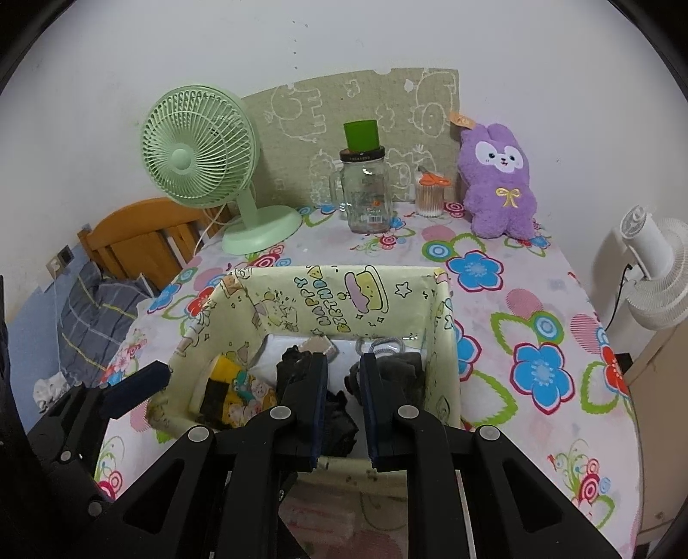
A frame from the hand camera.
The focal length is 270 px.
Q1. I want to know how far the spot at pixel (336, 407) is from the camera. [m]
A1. Approx. 0.187 metres

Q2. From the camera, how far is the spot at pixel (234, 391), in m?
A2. Approx. 0.181 metres

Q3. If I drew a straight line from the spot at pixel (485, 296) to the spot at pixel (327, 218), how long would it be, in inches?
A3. Approx. 13.3 inches

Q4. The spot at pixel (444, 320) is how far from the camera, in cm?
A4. Approx. 15.8 centimetres

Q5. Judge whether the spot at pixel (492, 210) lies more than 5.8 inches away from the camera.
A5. Yes

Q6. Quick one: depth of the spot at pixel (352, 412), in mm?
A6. Approx. 212 millimetres

